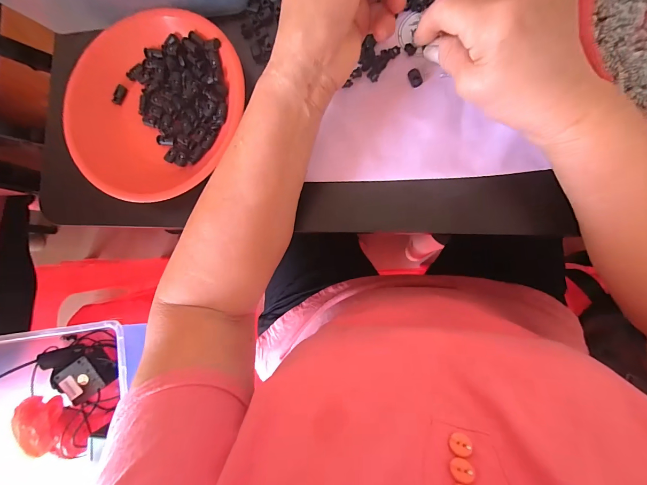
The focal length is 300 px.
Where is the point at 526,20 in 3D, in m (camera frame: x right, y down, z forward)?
(0.118, -0.129, 0.177)

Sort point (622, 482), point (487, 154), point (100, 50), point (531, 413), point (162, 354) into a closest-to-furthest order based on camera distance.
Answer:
point (622, 482) → point (531, 413) → point (162, 354) → point (487, 154) → point (100, 50)

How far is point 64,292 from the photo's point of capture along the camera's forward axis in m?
0.798

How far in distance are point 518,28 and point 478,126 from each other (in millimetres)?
106

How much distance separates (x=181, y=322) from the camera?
0.846 ft

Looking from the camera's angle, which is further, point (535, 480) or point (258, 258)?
point (258, 258)

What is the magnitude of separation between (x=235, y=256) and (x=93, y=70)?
0.274m

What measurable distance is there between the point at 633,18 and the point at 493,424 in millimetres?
339

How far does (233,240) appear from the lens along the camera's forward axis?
0.248 meters

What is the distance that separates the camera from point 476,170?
275mm

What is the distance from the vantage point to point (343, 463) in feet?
0.532

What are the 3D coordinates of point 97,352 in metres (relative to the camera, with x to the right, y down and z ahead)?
(-0.469, 0.228, 0.631)

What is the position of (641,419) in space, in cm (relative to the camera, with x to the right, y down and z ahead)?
(17.9, 10.0, 17.2)

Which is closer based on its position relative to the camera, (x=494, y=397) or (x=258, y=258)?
(x=494, y=397)

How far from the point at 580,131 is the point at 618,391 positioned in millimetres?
165

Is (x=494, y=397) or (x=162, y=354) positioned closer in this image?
(x=494, y=397)

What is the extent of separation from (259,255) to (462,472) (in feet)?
0.654

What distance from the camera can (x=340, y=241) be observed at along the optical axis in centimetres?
46.2

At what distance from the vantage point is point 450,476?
6.36 inches

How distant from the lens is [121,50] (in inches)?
12.99

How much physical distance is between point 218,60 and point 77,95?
16.0cm

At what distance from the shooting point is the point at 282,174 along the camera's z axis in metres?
0.249

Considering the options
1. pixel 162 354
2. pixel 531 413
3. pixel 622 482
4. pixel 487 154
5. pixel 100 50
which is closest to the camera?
pixel 622 482
